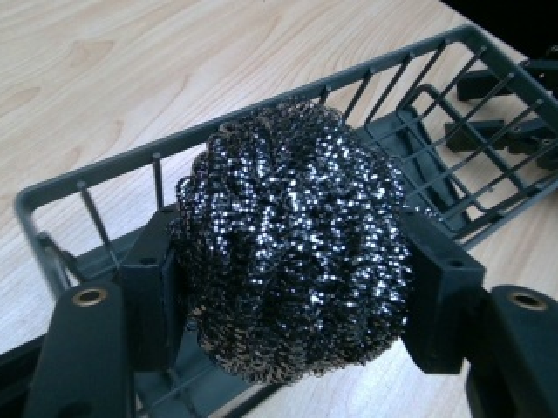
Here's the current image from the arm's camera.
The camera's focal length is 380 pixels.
Going by depth from the camera, is pixel 51,286 the nearer one relative to the steel-wool scourer at 293,239?

No.

Distance from the steel-wool scourer at 293,239 to pixel 7,317?

7.3 inches.

I want the depth gap: how far behind pixel 272,155 is pixel 28,270?

4.5 inches.

Give the depth of pixel 7,317 relative to the camera.

7.1 inches.

How far into the scene is pixel 98,84, counting from the camera?

10.2 inches.

Report the depth value at pixel 147,140.

9.8 inches.

